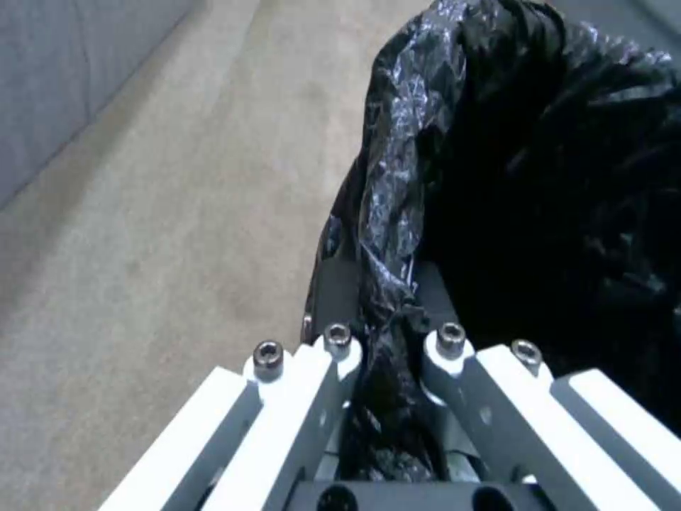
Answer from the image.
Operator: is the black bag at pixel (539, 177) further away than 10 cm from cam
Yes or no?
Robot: Yes.
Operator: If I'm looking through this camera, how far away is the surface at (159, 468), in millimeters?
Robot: 62 mm.
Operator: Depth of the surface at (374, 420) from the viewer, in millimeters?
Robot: 95 mm.
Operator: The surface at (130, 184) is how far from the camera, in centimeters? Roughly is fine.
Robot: 48 cm.
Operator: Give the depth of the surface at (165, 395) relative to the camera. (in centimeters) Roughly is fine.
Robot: 35 cm.
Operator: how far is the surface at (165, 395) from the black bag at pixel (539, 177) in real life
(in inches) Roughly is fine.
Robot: 14 in.
